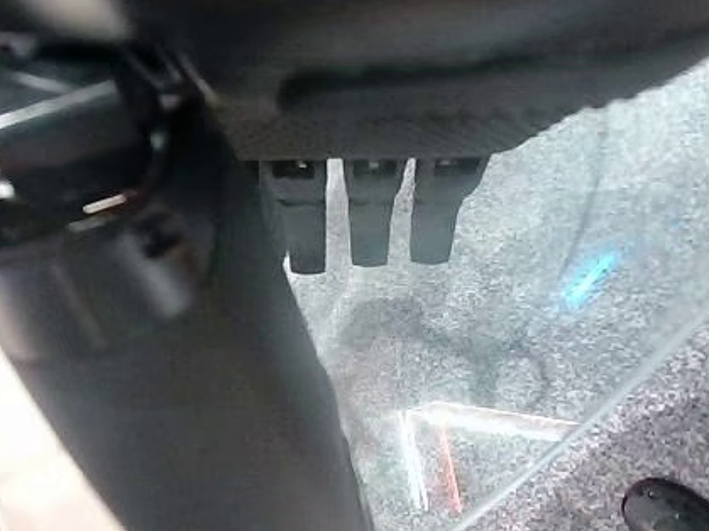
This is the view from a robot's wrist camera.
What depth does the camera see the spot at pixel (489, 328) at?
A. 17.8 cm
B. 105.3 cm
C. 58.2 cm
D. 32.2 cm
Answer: C.
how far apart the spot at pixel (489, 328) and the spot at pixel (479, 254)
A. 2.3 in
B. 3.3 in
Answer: B.
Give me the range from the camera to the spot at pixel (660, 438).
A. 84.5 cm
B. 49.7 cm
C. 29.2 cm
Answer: B.
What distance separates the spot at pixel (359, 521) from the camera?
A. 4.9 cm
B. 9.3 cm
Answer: B.
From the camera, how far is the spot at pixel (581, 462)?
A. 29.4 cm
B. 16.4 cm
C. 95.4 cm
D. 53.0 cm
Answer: D.
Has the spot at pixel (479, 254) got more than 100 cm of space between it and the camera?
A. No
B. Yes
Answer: A.
